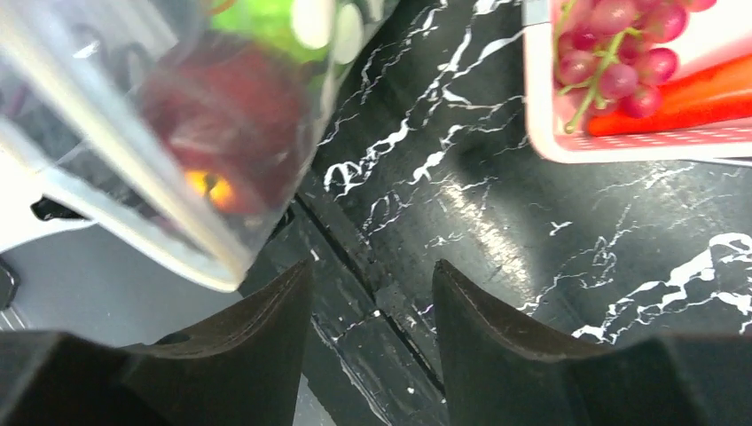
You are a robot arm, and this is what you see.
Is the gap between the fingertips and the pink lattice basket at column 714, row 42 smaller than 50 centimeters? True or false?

True.

